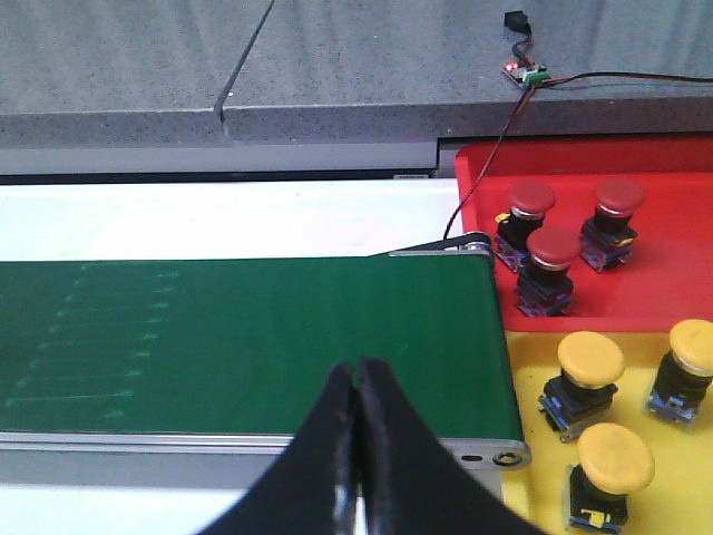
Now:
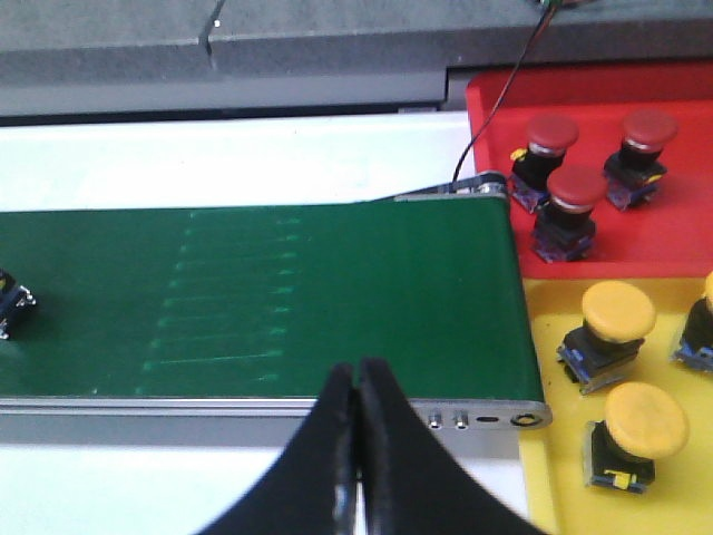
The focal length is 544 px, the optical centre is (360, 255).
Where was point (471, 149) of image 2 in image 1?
[460, 212]
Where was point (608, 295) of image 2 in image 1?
[581, 343]
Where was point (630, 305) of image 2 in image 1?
[601, 354]
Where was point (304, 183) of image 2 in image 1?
[305, 239]
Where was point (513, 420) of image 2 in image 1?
[495, 459]
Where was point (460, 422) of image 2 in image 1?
hidden
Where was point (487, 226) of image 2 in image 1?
[472, 280]
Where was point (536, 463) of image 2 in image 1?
[518, 503]
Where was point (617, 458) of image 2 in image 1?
[592, 498]
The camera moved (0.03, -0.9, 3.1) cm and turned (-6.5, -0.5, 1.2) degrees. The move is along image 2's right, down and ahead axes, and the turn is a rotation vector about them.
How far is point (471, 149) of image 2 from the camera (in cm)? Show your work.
In image 1: (460, 212)
Lens distortion: small
Without the rotation = (460, 212) rotated by (6.5, 0.5, -1.2) degrees = (465, 147)
Disparity in x = 465 - 471 = -6 px, too small to triangulate
Depth by eye ≈ 47.8 cm
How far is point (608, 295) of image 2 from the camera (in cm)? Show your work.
In image 1: (581, 343)
Lens distortion: small
Without the rotation = (581, 343) rotated by (6.5, 0.5, -1.2) degrees = (585, 276)
Disparity in x = 585 - 608 = -23 px
Pixels from centre = 585 - 360 = 225 px
Depth = (focal length * move right - pixels from centre * move ahead) / disparity = (544 * 0.03 - 225 * 3.1) / (-23) = (16.32 - 697.5) / (-23) = -681.18 / (-23) = 29.6 cm
